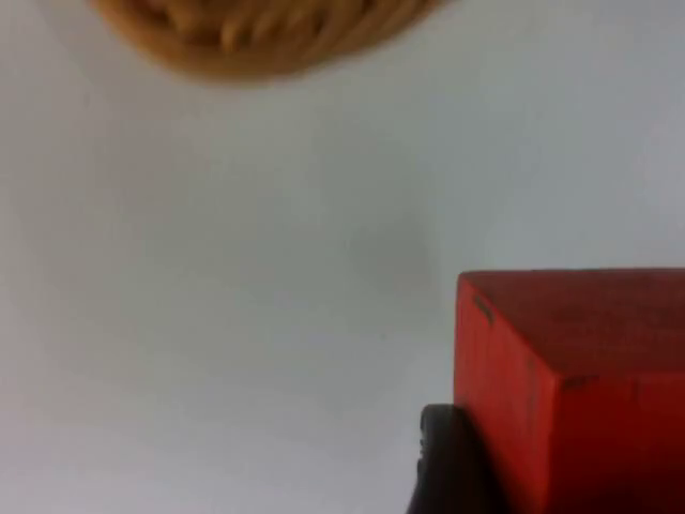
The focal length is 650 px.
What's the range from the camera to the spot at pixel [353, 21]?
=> approx. 137 mm
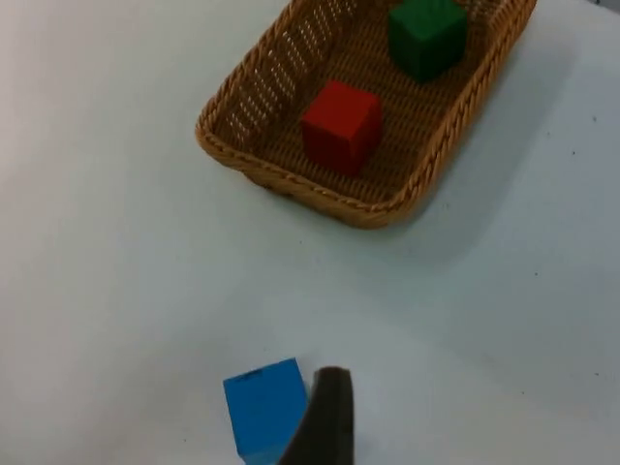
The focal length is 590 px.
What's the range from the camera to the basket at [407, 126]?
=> approx. 524 mm
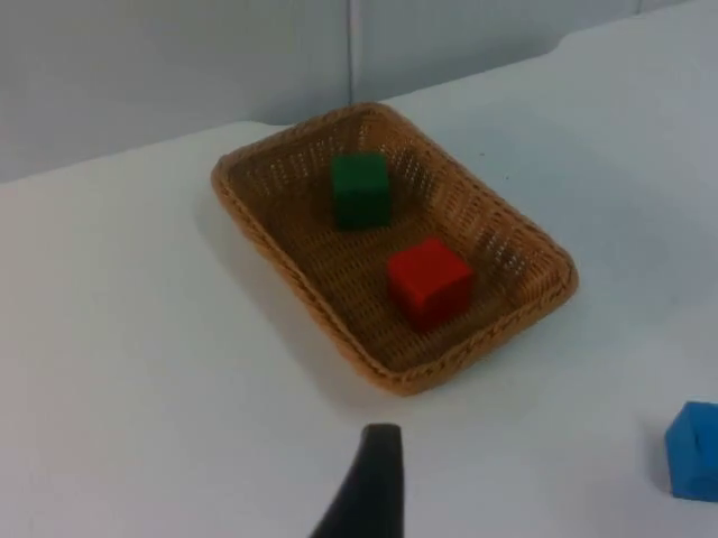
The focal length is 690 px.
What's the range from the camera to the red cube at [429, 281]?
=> approx. 528 mm
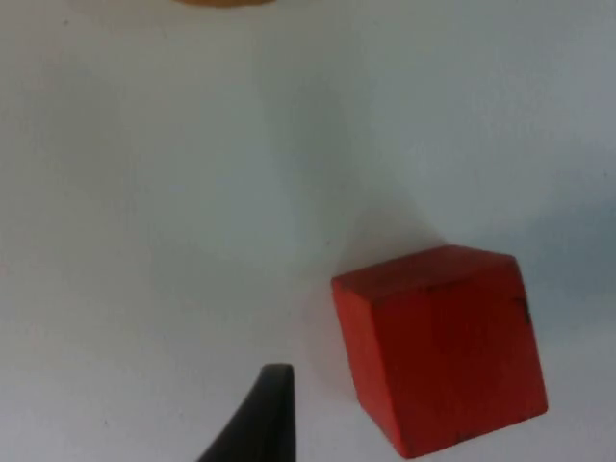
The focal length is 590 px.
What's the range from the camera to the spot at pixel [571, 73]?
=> approx. 229 mm
